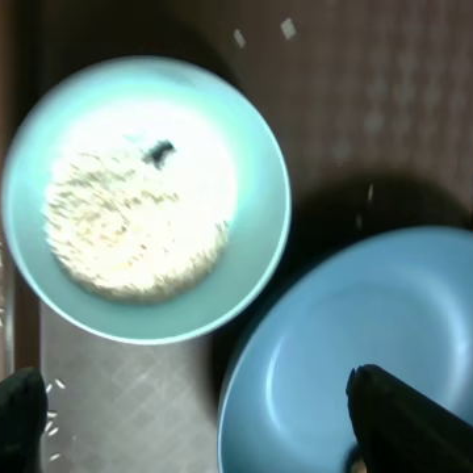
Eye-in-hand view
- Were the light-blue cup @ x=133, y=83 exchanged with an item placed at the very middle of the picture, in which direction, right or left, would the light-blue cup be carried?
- right
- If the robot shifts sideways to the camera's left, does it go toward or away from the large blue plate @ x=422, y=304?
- away from
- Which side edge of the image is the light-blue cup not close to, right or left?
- right
